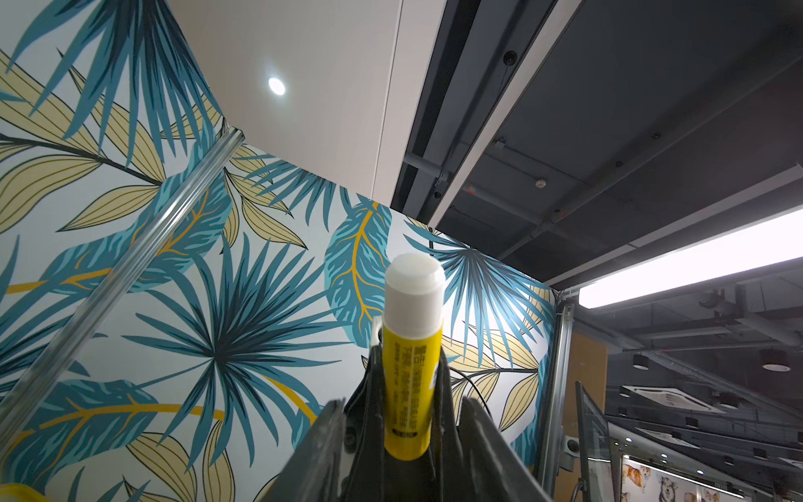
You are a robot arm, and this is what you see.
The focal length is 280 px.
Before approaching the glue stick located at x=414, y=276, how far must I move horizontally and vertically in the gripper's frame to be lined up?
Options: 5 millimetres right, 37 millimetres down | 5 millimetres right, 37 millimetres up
5 millimetres right, 37 millimetres up
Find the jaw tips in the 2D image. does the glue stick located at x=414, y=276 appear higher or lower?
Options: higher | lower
higher
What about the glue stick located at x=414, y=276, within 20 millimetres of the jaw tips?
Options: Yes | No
No
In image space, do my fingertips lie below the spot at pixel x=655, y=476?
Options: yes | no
no
